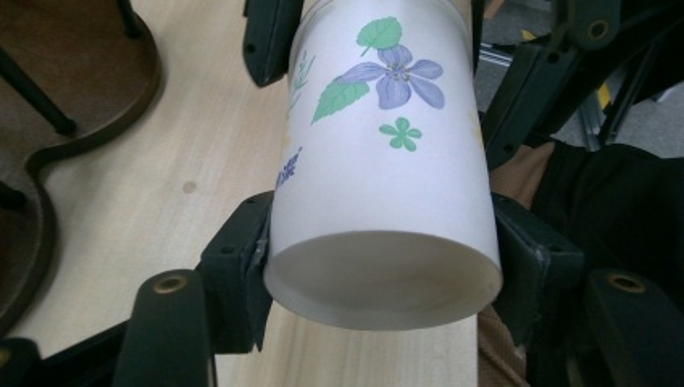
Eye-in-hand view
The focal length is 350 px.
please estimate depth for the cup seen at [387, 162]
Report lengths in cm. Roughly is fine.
6
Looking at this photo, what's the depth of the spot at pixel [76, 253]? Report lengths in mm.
147
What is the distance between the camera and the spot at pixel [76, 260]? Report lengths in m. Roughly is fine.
0.15
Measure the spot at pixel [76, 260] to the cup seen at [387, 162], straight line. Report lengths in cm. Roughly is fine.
15
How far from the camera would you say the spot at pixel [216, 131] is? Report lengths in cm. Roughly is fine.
18
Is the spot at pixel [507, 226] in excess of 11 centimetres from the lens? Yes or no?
No.
